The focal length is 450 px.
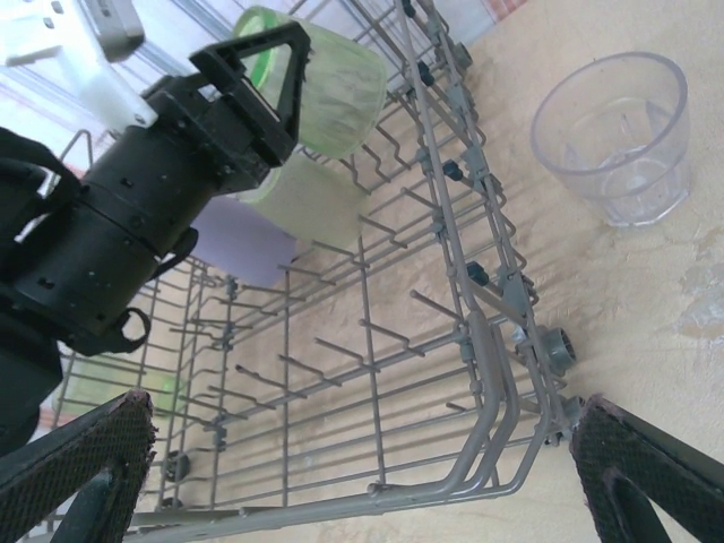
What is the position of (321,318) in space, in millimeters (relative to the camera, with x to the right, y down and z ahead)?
(-41, 55, 491)

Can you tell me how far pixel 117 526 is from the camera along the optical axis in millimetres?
83

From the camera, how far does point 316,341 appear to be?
473mm

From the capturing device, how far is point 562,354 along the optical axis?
287 mm

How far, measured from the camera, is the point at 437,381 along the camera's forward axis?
0.37 meters

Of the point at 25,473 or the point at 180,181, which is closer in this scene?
the point at 25,473

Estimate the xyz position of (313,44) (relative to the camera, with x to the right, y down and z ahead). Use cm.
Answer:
(-2.8, -13.9, 27.5)

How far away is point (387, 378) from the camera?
1.314 ft

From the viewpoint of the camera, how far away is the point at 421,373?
14.91 inches

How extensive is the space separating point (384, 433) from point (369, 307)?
0.13 m

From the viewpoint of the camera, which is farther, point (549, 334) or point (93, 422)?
point (549, 334)

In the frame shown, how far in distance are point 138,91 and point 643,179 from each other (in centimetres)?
57.5

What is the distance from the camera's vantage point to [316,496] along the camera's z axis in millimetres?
403

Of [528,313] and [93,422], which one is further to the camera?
[528,313]

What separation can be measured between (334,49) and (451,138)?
0.19 meters

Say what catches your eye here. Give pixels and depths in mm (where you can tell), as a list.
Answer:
- paler yellow-green cup [296,196]: 384 mm
- clear cup [617,129]

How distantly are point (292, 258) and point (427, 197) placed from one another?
0.18 metres

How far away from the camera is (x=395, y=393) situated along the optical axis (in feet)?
1.26
